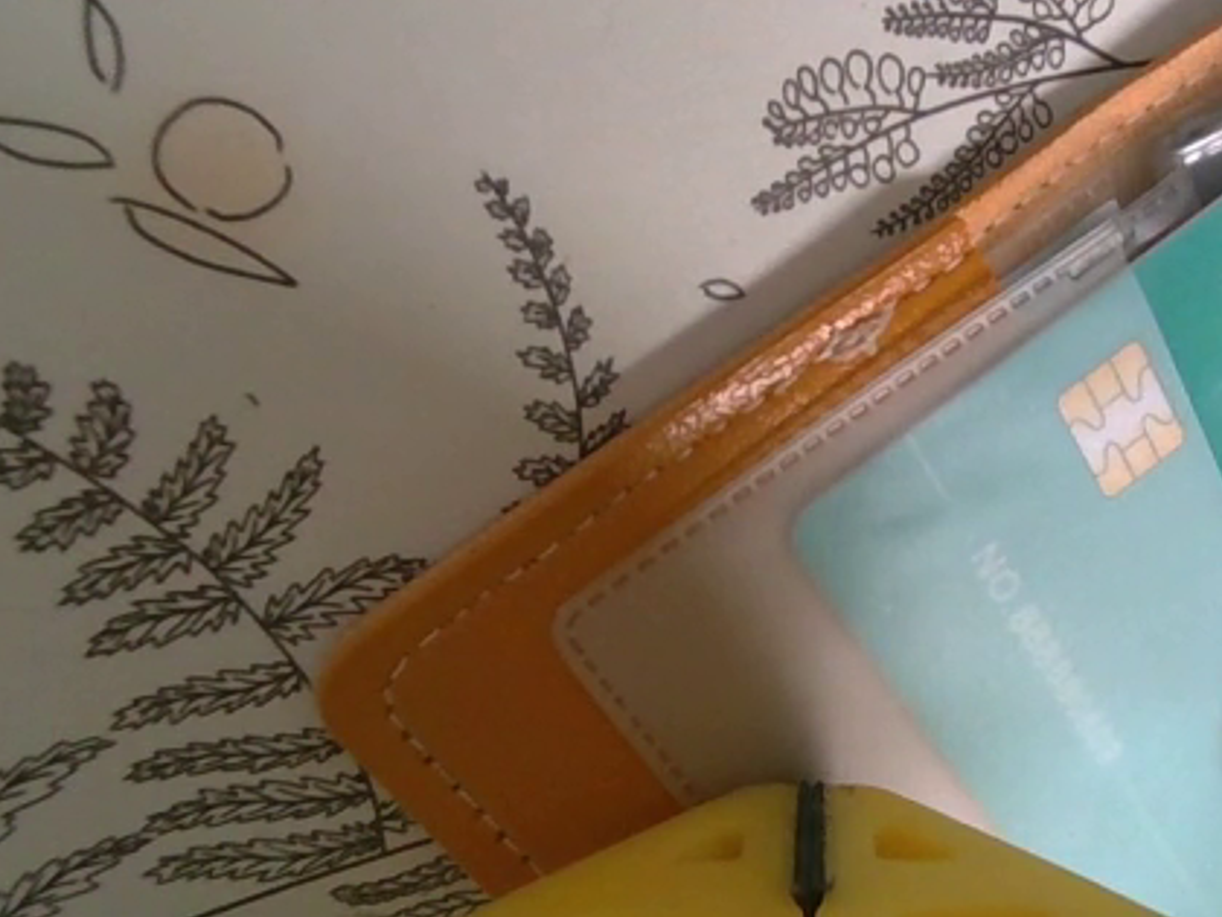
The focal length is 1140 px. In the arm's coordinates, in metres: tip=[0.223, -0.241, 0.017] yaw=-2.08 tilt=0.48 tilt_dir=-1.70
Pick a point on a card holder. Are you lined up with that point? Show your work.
Card holder: pixel (513, 691)
Where the gripper would land: (776, 808)
Offset right in the image ≈ -0.022 m
Offset up in the image ≈ 0.019 m
Image right, in the arm's axes = (cos(yaw), sin(yaw)) = (cos(-2.08), sin(-2.08)) = (-0.487, -0.873)
Image up, in the arm's axes = (-sin(yaw), cos(yaw)) = (0.873, -0.487)
Move = offset right · image right + offset up · image up = -0.022 · (-0.487, -0.873) + 0.019 · (0.873, -0.487) = (0.027, 0.010) m
New position = tip + move = (0.223, -0.241) + (0.027, 0.010) = (0.250, -0.231) m
Distance to move = √(0.027² + 0.010²) = 0.029 m
Lined up (within 0.02 m)? 0.029 ≥ 0.02, so no
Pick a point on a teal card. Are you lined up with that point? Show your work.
Teal card: pixel (1211, 577)
Where the gripper would land: (776, 808)
Offset right in the image ≈ 0.037 m
Offset up in the image ≈ 0.018 m
Image right, in the arm's axes = (cos(yaw), sin(yaw)) = (cos(-2.08), sin(-2.08)) = (-0.487, -0.873)
Image up, in the arm's axes = (-sin(yaw), cos(yaw)) = (0.873, -0.487)
Move = offset right · image right + offset up · image up = 0.037 · (-0.487, -0.873) + 0.018 · (0.873, -0.487) = (-0.002, -0.041) m
New position = tip + move = (0.223, -0.241) + (-0.002, -0.041) = (0.221, -0.282) m
Distance to move = √((-0.002)² + (-0.041)²) = 0.041 m
Lined up (within 0.02 m)? 0.041 ≥ 0.02, so no
